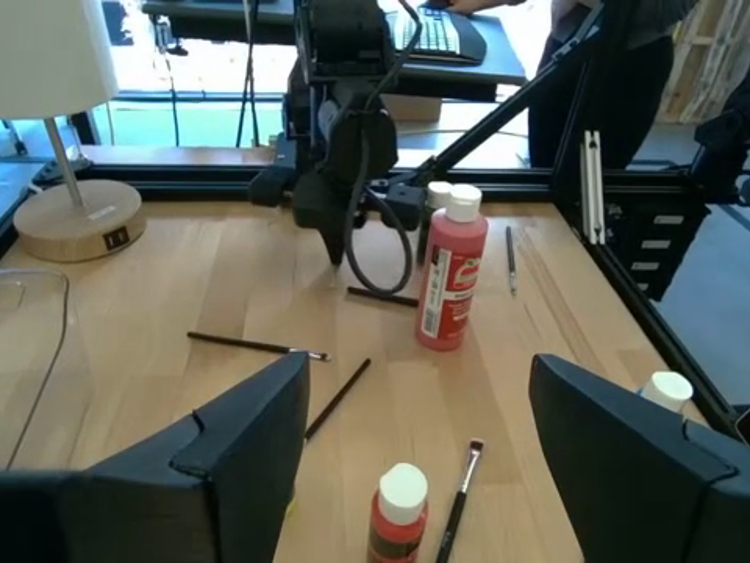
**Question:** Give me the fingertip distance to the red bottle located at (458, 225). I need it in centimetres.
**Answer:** 32.5cm.

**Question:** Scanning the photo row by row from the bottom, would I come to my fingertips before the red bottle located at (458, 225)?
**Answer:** Yes.

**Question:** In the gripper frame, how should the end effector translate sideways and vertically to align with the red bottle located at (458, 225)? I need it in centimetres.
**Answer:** 6.1cm right and 4.1cm down.

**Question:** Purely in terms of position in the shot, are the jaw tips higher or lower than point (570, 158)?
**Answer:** Lower.

